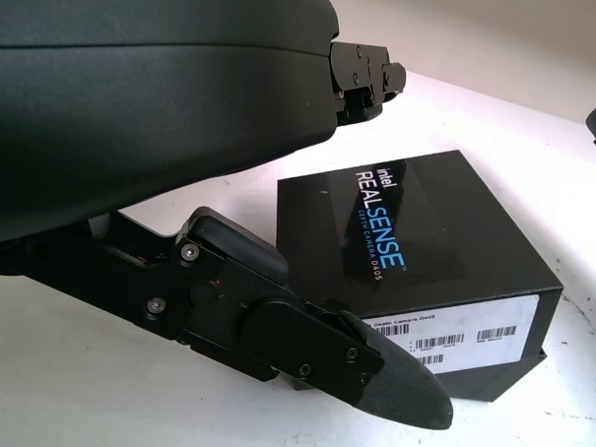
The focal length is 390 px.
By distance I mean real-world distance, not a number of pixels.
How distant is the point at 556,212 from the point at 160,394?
0.389 m

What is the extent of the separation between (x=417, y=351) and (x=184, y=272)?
3.68 inches

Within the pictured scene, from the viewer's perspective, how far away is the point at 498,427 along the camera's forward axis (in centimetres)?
16.6

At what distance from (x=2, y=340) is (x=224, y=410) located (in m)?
0.082

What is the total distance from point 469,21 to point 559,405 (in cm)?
61.8

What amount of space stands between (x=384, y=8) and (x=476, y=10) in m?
0.148

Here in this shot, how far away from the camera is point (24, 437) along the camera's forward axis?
11.8cm

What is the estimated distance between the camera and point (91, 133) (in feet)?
0.161

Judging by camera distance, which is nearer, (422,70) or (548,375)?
(548,375)

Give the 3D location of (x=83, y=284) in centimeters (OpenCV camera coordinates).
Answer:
(-4.1, 1.2, 7.4)

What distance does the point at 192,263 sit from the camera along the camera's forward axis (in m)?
0.080

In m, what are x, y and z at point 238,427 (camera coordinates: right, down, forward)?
(-0.021, 0.072, 0.137)

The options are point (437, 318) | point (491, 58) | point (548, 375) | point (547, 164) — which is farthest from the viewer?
point (491, 58)

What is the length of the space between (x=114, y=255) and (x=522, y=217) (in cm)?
35.5

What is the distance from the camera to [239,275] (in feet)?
0.276

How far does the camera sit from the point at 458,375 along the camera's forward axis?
150 millimetres

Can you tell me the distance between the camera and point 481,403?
173 mm

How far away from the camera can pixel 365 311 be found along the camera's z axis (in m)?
0.125

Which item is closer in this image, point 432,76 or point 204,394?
point 204,394

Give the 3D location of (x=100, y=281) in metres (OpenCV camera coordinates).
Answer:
(-0.038, 0.011, 0.075)

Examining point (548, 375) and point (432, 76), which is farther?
point (432, 76)

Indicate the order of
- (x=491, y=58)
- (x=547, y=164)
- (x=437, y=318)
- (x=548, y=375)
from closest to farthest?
(x=437, y=318)
(x=548, y=375)
(x=547, y=164)
(x=491, y=58)

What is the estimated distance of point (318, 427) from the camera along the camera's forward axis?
0.145 m
